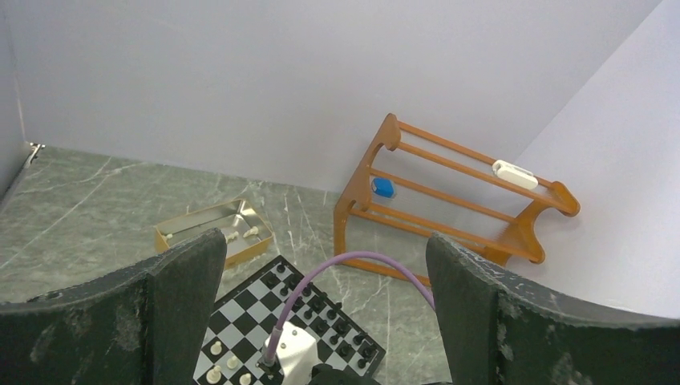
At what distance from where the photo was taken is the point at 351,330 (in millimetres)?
653

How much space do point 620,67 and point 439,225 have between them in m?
0.584

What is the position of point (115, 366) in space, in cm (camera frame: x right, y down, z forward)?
(-4.9, 3.8, 7.6)

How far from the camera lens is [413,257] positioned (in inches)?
35.38

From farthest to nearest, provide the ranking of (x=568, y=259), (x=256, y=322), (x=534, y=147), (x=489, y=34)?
(x=534, y=147) → (x=568, y=259) → (x=489, y=34) → (x=256, y=322)

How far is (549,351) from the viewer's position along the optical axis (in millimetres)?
62

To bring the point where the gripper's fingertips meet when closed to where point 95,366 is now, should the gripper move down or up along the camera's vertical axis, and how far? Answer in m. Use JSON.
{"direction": "down", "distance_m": 0.017}

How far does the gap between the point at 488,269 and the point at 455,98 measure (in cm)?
82.3

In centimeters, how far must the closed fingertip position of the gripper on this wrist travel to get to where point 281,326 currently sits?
26.8

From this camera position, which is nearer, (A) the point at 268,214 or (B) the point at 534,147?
(A) the point at 268,214

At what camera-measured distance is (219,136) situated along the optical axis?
0.775m

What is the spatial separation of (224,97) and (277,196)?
26.7 centimetres

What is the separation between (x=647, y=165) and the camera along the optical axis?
2.441 ft

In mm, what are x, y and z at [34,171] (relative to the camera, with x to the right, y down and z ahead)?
(-572, -44, 643)

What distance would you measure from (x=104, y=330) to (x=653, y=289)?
0.955 m

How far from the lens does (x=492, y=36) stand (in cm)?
75.2

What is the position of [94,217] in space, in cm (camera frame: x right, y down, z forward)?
(-44.6, 4.2, 62.5)

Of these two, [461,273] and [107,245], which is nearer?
[461,273]

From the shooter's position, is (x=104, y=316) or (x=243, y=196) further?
(x=243, y=196)

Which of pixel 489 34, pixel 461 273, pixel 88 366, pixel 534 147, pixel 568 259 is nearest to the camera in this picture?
pixel 88 366

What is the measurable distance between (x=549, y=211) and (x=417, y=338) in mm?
518

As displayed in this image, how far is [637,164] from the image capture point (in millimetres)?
760

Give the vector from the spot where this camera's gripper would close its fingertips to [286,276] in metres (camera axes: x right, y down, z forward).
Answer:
(-0.097, 0.143, 0.531)

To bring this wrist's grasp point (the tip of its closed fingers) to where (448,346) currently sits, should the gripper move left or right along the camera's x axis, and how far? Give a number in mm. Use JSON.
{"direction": "right", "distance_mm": 44}

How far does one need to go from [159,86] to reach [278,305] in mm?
482

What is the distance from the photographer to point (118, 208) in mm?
658

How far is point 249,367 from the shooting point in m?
0.532
